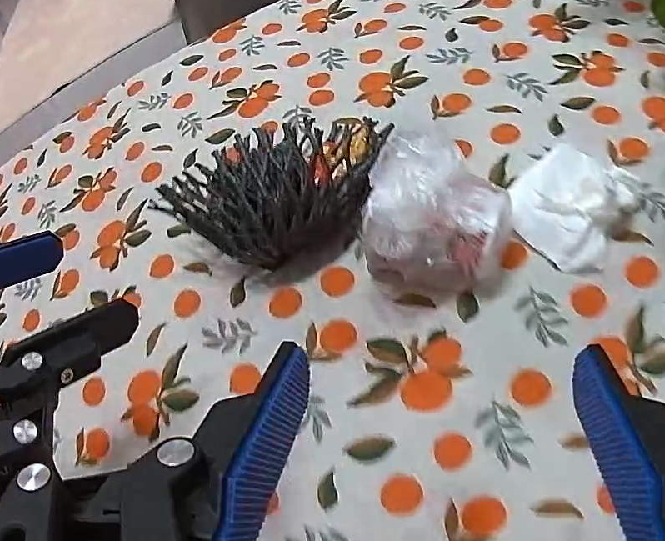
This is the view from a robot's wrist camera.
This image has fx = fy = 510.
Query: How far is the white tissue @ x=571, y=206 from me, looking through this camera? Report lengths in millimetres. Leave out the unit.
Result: 270
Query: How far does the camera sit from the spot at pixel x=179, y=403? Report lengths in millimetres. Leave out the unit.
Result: 296
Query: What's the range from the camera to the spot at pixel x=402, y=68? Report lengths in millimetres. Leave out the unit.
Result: 391
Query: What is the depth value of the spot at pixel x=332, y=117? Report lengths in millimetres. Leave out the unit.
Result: 381
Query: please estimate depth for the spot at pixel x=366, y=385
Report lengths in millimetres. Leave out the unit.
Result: 271
